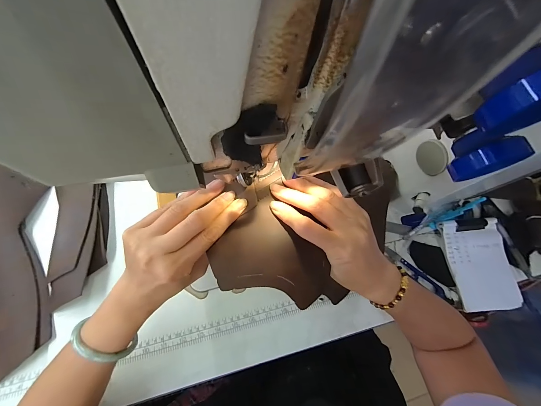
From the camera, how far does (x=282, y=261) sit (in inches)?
8.13

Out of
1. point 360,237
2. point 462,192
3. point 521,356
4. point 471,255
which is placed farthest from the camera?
point 521,356

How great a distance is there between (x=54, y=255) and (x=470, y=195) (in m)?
0.712

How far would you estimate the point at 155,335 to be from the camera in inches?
13.46

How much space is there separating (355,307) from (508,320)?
52.6 cm

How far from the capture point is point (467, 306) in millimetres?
377

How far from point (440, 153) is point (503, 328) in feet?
1.987

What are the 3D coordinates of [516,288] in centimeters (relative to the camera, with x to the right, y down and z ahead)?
(39.7, 13.8, 38.8)

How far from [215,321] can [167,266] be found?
0.210m

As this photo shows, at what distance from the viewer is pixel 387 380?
484 millimetres

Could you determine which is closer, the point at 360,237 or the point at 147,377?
the point at 360,237

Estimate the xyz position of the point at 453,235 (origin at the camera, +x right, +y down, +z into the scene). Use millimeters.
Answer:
(312, 56, 409)

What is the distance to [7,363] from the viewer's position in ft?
1.024

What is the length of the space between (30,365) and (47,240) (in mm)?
178

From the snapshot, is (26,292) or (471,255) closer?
(26,292)

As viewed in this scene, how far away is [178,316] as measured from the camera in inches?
13.92

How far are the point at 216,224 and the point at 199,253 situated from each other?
2.7cm

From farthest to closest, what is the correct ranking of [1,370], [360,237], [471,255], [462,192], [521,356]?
[521,356], [462,192], [471,255], [1,370], [360,237]

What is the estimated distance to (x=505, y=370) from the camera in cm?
61.4

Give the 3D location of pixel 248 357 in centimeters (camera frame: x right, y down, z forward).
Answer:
(-3.1, 21.8, 33.8)

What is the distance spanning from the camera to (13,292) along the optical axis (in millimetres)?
344

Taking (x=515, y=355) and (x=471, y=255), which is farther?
(x=515, y=355)

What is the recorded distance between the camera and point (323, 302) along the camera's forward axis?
37.3cm
